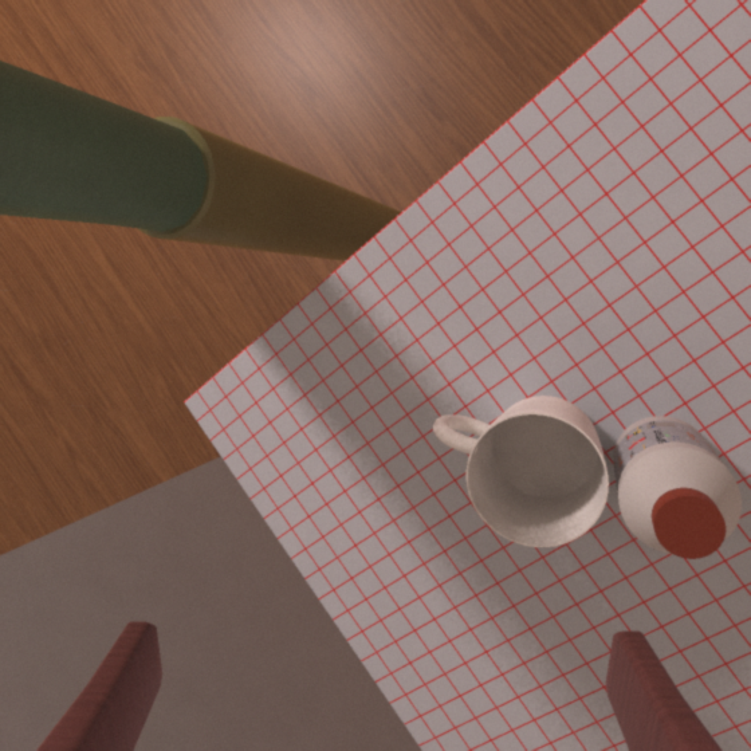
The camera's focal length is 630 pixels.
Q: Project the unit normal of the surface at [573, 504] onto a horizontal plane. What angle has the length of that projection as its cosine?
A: Approximately 3°
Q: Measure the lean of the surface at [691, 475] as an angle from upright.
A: Approximately 33°
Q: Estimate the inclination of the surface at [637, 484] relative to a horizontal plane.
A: Approximately 57°
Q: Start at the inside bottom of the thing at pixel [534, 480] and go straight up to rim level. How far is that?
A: Approximately 8 centimetres
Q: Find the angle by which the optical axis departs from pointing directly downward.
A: Approximately 20°
